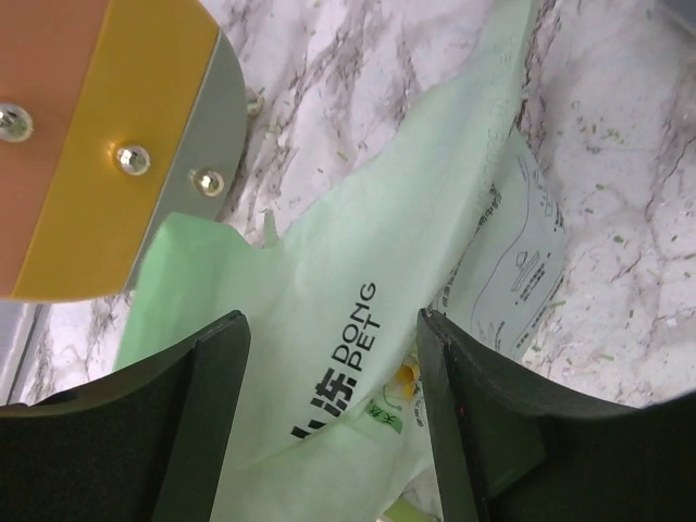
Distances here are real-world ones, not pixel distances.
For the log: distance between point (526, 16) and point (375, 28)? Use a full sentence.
The distance from point (526, 16) to point (375, 28) is 0.215 m.
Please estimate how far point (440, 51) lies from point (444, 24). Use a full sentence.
The direct distance between point (440, 51) and point (444, 24) works out to 0.022 m.
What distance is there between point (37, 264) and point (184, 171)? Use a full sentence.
The distance separating point (37, 264) and point (184, 171) is roughly 0.120 m.
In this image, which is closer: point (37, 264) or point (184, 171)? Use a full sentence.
Between point (37, 264) and point (184, 171), the one that comes first in depth is point (37, 264).
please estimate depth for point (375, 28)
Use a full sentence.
From where the picture was taken, point (375, 28) is about 0.364 m away.
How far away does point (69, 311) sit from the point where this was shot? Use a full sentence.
From the lens, point (69, 311) is about 0.493 m away.
